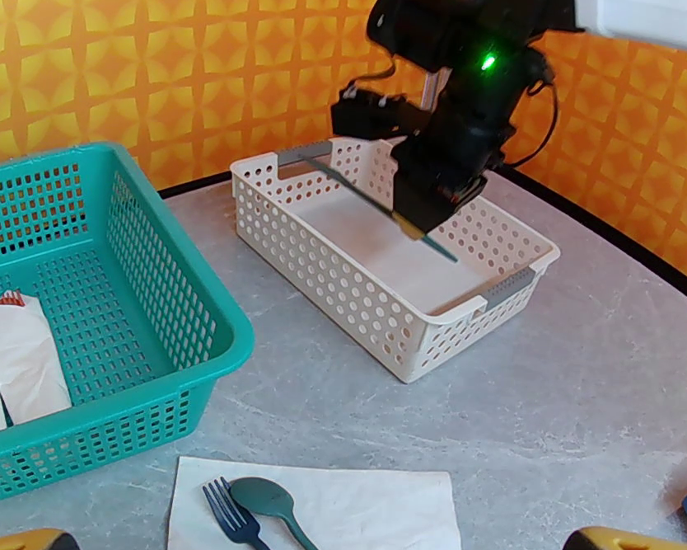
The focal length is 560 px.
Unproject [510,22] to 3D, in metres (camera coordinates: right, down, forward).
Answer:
(0.111, -0.164, 0.320)

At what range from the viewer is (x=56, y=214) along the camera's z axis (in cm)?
52.1

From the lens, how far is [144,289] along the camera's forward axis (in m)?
0.467

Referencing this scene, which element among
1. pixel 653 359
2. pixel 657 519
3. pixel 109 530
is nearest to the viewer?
pixel 109 530

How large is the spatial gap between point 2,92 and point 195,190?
0.291 m

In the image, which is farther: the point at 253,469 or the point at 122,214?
the point at 122,214

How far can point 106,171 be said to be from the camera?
52.3 centimetres

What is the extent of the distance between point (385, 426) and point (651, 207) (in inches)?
22.67

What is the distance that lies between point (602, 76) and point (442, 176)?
19.22 inches

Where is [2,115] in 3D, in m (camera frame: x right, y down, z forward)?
(-0.351, -0.169, 0.473)

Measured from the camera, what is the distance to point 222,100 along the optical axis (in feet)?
2.196

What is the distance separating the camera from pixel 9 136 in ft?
1.611

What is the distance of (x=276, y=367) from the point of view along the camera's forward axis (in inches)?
18.13

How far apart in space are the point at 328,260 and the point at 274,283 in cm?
9.0

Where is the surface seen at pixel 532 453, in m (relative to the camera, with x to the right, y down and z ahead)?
(0.159, 0.147, 0.422)

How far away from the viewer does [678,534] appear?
1.179 feet

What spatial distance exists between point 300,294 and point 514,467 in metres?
0.259

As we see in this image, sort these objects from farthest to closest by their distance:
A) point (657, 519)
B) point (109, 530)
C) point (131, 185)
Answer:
point (131, 185)
point (657, 519)
point (109, 530)

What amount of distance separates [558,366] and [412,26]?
34.2 cm

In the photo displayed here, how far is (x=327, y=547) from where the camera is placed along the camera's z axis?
33.4 centimetres

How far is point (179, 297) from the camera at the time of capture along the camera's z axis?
15.99 inches

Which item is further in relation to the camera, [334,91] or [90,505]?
[334,91]

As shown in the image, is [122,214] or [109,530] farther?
[122,214]
